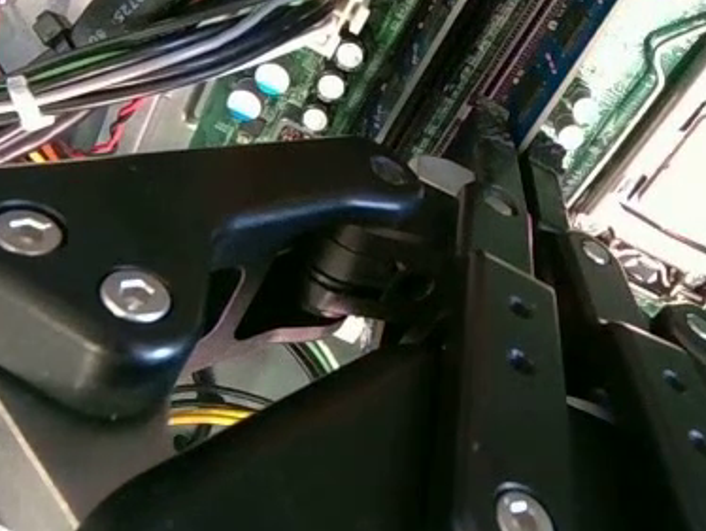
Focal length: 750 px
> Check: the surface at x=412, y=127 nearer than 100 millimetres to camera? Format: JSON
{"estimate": false}
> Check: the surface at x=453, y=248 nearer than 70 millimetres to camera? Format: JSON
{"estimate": false}
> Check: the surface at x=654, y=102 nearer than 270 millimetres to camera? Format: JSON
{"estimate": true}
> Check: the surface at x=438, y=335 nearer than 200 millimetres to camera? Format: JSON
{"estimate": true}
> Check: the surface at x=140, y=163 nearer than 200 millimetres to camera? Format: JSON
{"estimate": true}
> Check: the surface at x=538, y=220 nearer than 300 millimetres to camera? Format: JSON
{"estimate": true}
